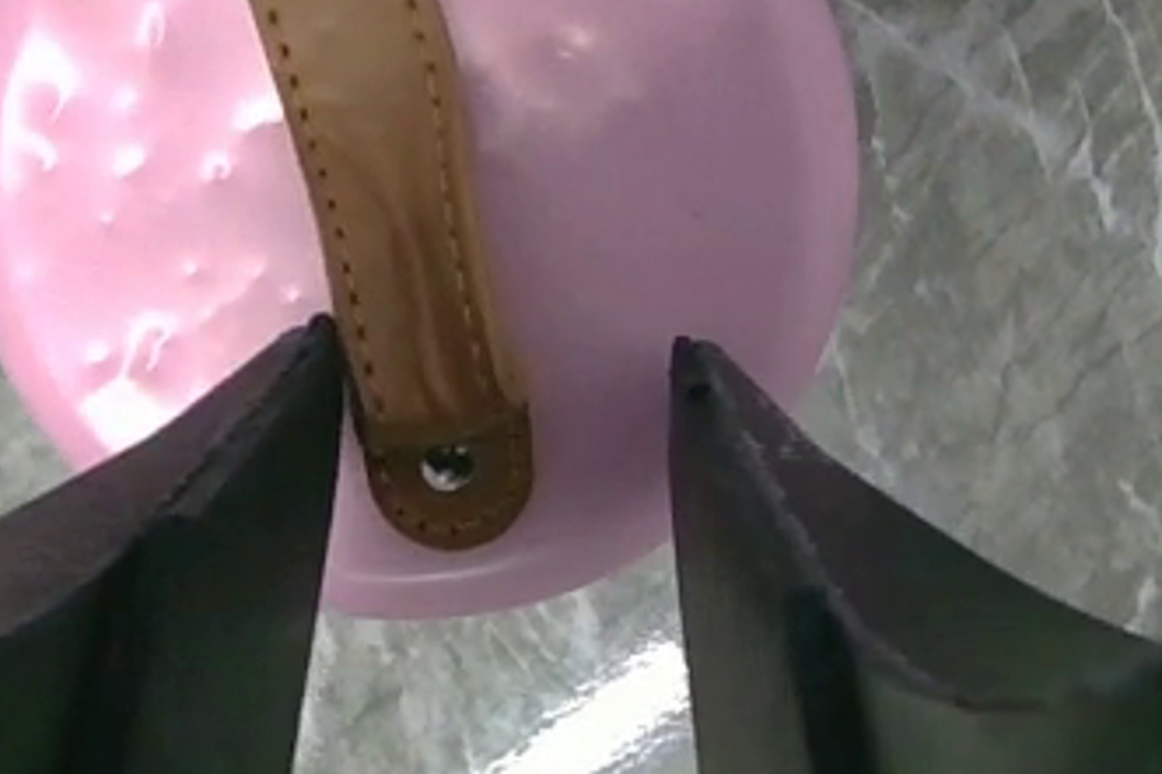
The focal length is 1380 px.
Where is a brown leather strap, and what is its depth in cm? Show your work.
Location: (383, 176)
Opposite edges: (311, 202), (470, 161)
Apparent span = sqrt((470 - 311)**2 + (202 - 161)**2) = 164 px
Real span ~ 1.8 cm
Depth = focal length * real span / apparent span = 1380 * 1.8 / 164 = 15.1 cm
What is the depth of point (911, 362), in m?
0.317
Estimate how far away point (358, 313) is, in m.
0.146
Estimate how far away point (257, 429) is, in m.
0.114
